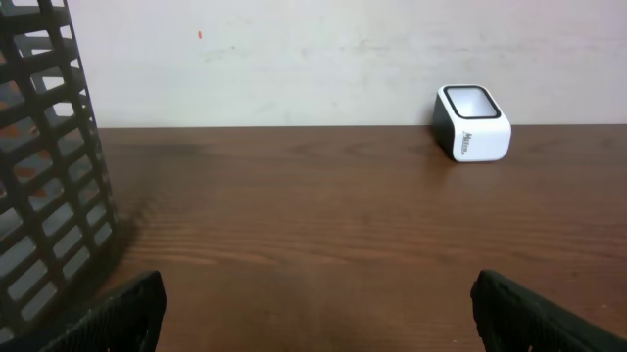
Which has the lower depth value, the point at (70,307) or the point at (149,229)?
the point at (70,307)
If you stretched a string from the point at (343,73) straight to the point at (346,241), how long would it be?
~33.2 centimetres
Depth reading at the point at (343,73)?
~56.3 centimetres
